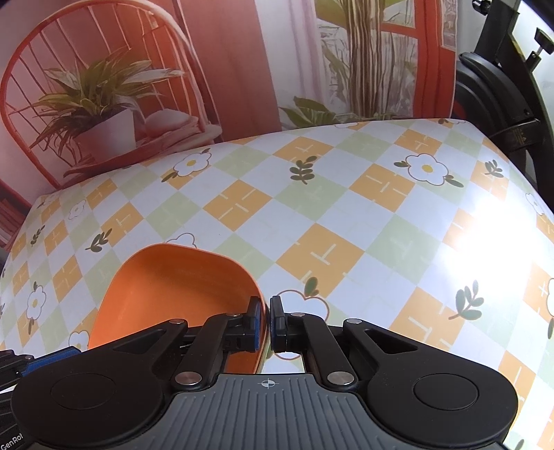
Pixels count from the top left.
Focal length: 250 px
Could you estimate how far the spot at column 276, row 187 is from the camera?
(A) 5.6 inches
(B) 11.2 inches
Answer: (B)
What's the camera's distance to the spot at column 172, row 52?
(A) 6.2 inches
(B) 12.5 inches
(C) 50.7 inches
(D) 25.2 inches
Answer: (B)
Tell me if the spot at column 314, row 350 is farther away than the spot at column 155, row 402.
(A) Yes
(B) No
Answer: (A)
